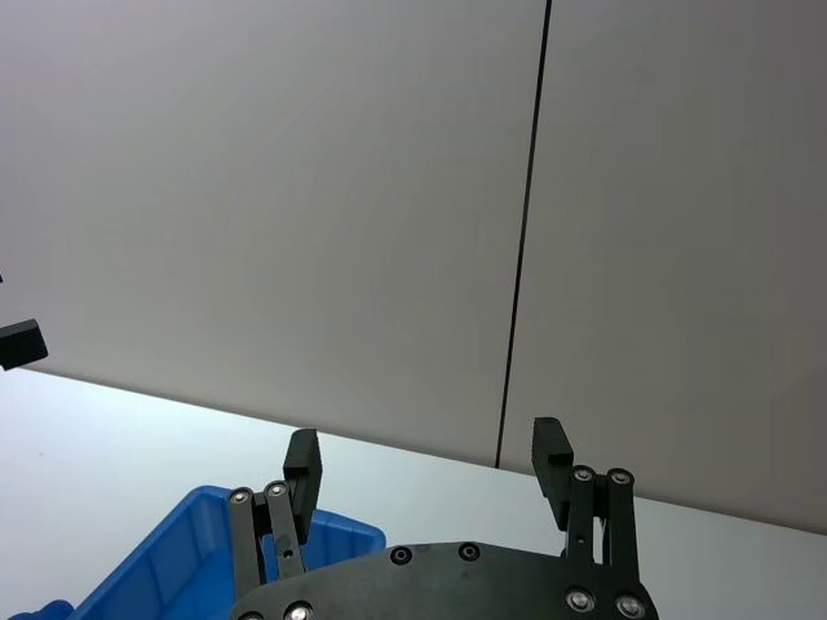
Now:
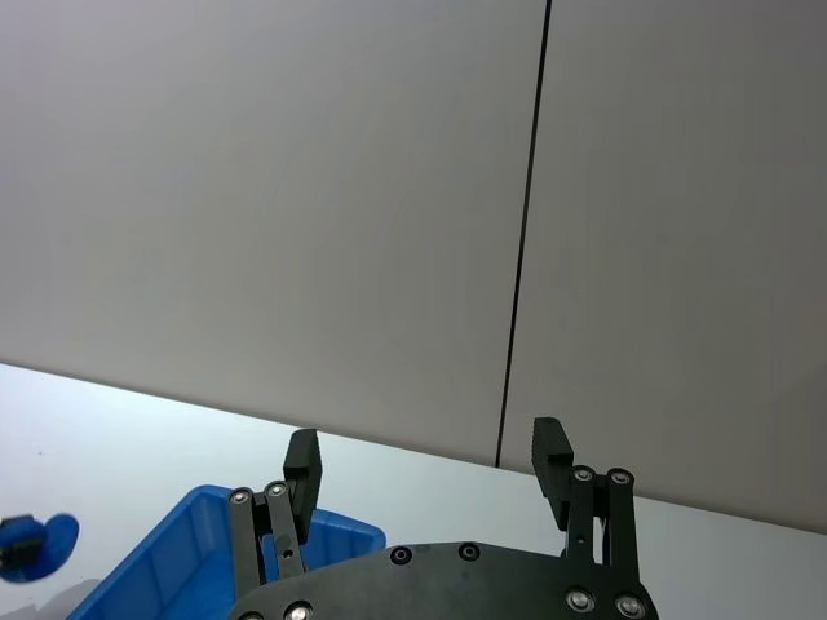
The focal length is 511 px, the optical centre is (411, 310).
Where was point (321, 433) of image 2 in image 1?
[321, 433]
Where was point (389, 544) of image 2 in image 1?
[389, 544]
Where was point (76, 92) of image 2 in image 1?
[76, 92]
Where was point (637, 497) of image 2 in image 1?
[638, 498]
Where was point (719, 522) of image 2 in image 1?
[720, 523]
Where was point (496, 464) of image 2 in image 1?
[496, 464]
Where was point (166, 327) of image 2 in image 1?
[165, 328]
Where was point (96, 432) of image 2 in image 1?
[95, 433]
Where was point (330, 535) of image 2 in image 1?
[330, 535]
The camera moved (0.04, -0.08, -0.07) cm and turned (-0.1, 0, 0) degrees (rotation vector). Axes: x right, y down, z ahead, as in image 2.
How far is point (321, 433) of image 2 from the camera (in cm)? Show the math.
In image 1: (321, 433)
Lens distortion: small
Without the rotation = (321, 433) rotated by (0.1, 0, 0) degrees = (321, 432)
Disparity in y = 432 - 433 = -1 px, too small to triangulate
Depth by eye ~ 62.8 cm
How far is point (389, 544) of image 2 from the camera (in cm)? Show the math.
In image 1: (389, 544)
Lens distortion: small
Without the rotation = (389, 544) rotated by (0.1, 0, 0) degrees = (389, 543)
Disparity in y = 543 - 544 = -1 px, too small to triangulate
Depth by eye ~ 48.0 cm
